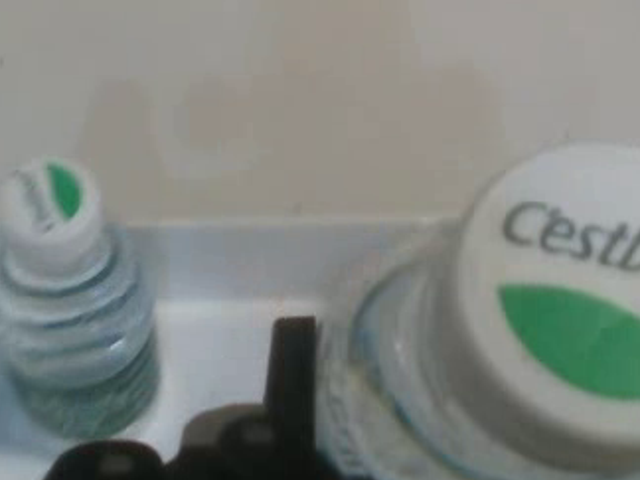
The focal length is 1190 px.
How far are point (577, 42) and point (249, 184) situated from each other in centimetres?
20.2

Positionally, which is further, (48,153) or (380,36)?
(380,36)

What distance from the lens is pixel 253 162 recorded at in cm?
59.9

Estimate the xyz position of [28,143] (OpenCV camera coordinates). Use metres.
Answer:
(-0.146, -0.048, 0.590)

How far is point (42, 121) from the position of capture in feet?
1.958

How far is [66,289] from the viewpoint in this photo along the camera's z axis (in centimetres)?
38.6

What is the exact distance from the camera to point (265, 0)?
0.647 meters

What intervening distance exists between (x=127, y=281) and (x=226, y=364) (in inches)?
5.82

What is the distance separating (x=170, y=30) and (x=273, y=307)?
0.169m

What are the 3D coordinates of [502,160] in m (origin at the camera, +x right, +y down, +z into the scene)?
(0.093, -0.041, 0.615)

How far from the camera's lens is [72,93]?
60.6 cm

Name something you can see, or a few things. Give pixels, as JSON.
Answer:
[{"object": "held bottle", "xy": [599, 330]}]

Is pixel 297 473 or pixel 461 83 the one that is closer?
pixel 297 473

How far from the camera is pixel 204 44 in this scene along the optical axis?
0.629 metres

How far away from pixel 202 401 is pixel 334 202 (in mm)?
123

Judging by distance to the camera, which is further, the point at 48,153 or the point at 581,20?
the point at 581,20

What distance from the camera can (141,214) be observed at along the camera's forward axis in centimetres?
57.9

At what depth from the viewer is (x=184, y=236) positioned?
1.645 feet
